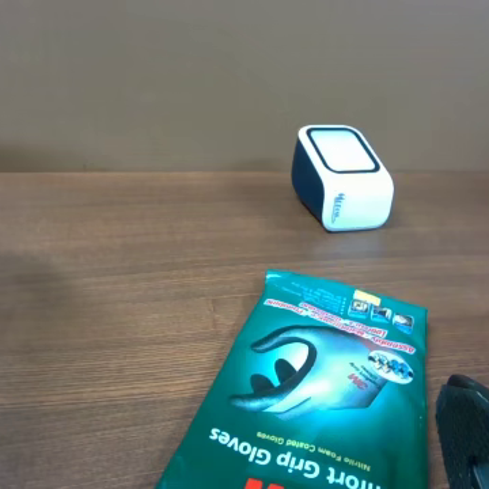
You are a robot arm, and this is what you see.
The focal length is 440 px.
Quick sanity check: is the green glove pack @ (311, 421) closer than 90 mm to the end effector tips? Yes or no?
no
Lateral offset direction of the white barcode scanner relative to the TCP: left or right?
right
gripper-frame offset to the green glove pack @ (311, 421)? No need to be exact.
right 57 mm, then down 134 mm, then forward 116 mm
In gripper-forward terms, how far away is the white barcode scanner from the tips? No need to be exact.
approximately 392 mm
